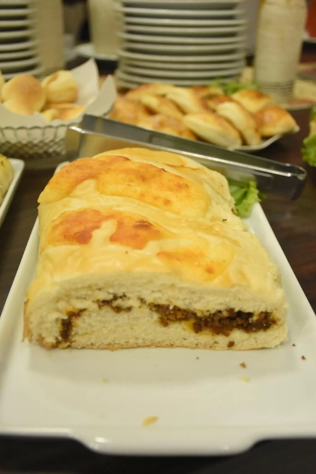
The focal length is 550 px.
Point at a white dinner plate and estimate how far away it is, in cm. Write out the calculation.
Pixel: (183, 40)
Edges: (118, 35), (244, 41)
Span in pixels = √((244 − 118)² + (41 − 35)²) = 126 px
Actual span ≈ 17.3 cm
Distance from the camera = focal length × actual span ÷ span in pixels = 550 × 17.3 ÷ 126 = 75.5 cm
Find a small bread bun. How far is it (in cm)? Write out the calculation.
Pixel: (213, 129)
Edges: (184, 116), (241, 141)
Span in pixels = √((241 − 184)² + (141 − 116)²) = 62 px
Actual span ≈ 6.6 cm
Distance from the camera = focal length × actual span ÷ span in pixels = 550 × 6.6 ÷ 62 = 58.5 cm
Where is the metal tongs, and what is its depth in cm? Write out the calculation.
Pixel: (194, 150)
Edges: (69, 127), (304, 180)
Span in pixels = √((304 − 69)² + (180 − 127)²) = 241 px
Actual span ≈ 22.2 cm
Distance from the camera = focal length × actual span ÷ span in pixels = 550 × 22.2 ÷ 241 = 50.7 cm
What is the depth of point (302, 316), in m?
0.371
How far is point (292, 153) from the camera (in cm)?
63.2
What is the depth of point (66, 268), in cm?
35.1
